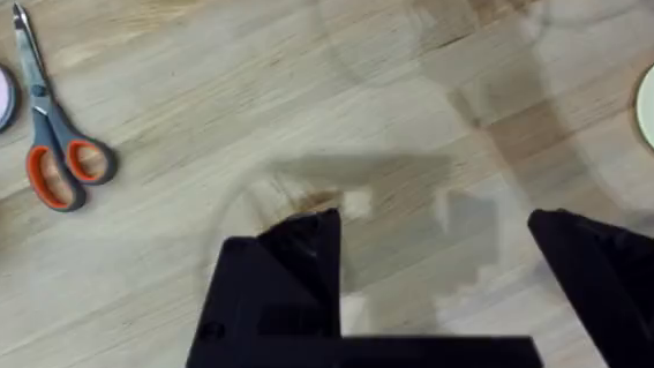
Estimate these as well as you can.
The distance from the camera to point (x=607, y=36) comes out to 16.1 inches.
Along the camera's viewing axis, point (x=466, y=287) is 15.8 inches out.
The depth of point (x=138, y=130) is 16.5 inches.
The camera sees point (x=179, y=321) at a depth of 16.1 inches.
From point (x=171, y=224) to point (x=138, y=130) it is 3.8 inches.
The distance of point (x=83, y=361) from point (x=607, y=36) is about 23.7 inches.
